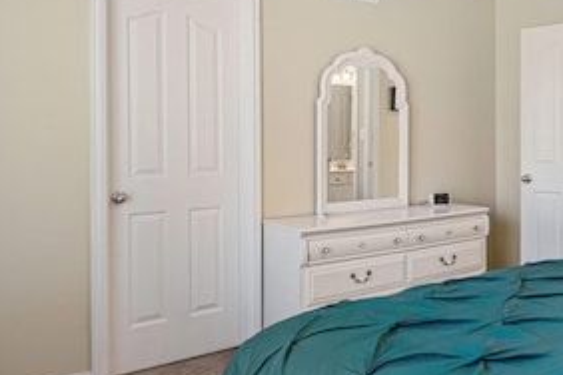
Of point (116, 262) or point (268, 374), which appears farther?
point (116, 262)

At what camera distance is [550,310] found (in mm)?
1706

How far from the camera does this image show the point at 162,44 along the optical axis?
3.42 meters

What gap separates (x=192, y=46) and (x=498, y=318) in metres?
2.41

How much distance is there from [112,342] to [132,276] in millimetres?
334

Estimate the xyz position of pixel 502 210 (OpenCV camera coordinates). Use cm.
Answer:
(177, 19, 471)

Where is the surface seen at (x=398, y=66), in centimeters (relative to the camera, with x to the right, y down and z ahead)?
(83, -85, 420)

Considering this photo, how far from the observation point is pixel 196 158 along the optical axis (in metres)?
3.56

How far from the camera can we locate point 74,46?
3159mm

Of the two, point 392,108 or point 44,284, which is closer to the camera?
point 44,284

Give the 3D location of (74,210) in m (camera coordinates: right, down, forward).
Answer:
(-0.95, 0.10, 3.22)

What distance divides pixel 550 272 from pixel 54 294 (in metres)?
2.28

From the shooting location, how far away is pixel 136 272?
3455 millimetres

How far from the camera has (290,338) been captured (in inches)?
68.0

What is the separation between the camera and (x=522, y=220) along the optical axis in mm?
4425

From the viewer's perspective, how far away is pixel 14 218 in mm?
3098

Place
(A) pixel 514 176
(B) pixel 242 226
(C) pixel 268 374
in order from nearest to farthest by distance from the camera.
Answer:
(C) pixel 268 374 → (B) pixel 242 226 → (A) pixel 514 176

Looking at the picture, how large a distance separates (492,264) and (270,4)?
2.62 m

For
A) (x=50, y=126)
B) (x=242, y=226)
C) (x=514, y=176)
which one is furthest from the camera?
(x=514, y=176)

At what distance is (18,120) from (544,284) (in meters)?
2.41

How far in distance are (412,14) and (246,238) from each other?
1.96 m

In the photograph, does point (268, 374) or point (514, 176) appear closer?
point (268, 374)

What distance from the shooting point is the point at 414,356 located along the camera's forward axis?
1.42 meters
